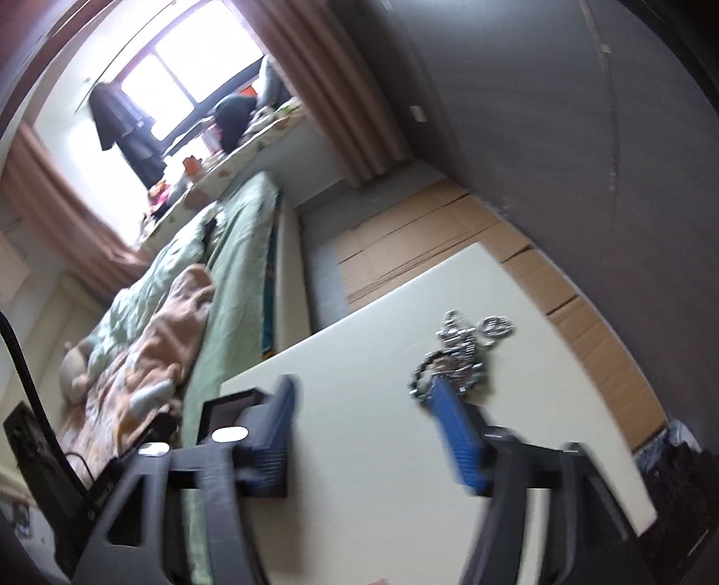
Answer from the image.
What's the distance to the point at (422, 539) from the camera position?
16.3 cm.

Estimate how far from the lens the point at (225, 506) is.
4.7 cm.

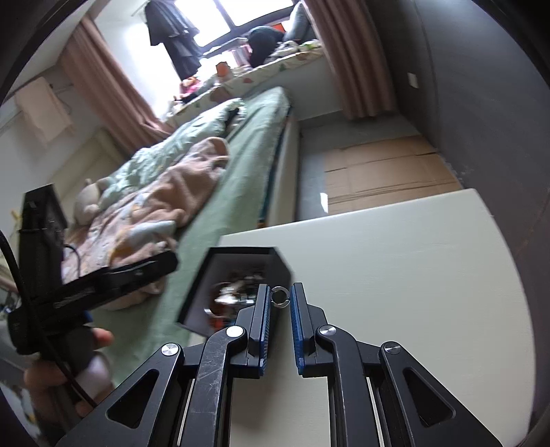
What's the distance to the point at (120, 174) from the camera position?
118.2 cm.

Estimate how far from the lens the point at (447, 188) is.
71.0 cm.

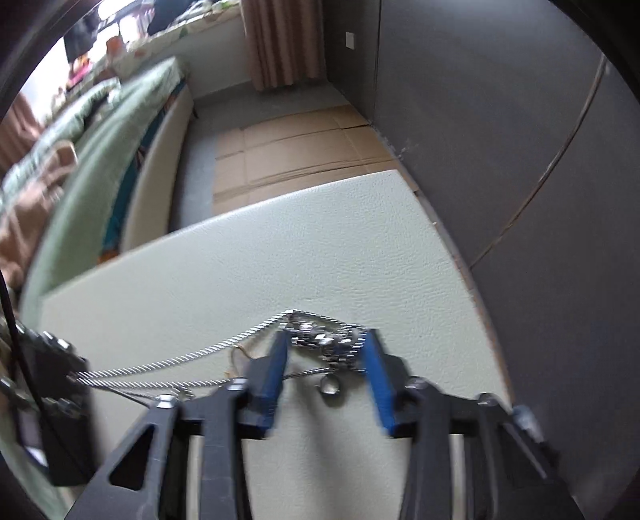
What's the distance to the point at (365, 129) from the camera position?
91.2 cm.

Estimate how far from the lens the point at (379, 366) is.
8.7 cm.

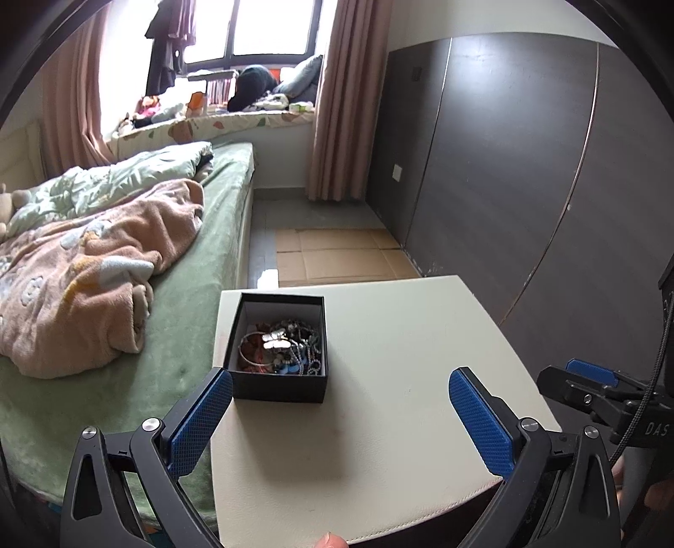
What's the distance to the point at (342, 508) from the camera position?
18.1 cm.

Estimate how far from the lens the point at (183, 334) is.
31.0 cm.

